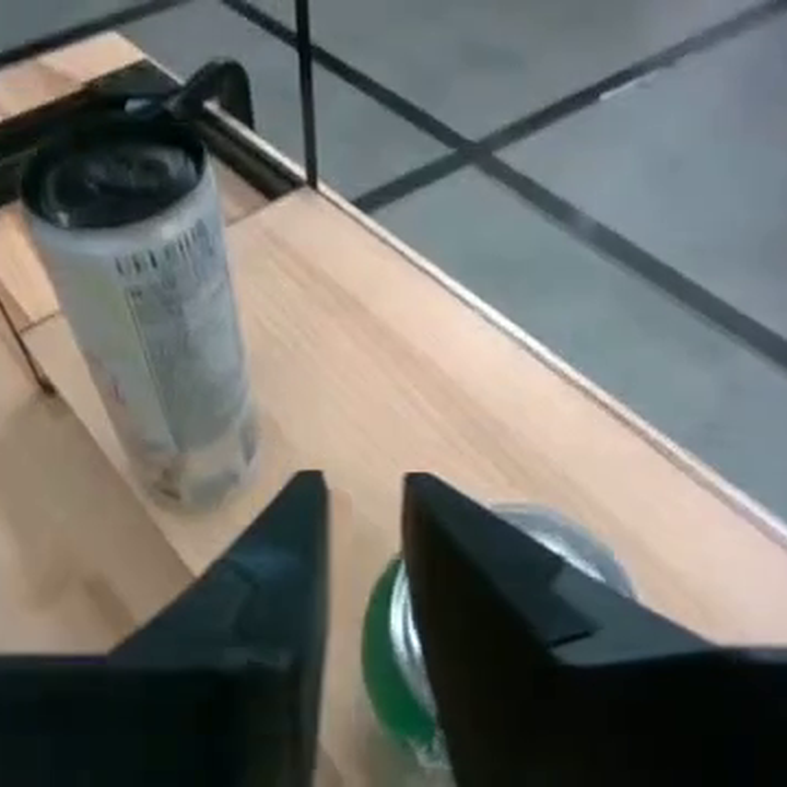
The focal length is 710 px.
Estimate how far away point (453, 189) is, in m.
1.79
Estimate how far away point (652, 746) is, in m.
0.04
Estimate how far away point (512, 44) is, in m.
2.21
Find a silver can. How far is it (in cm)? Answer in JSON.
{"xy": [121, 197], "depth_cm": 19.2}
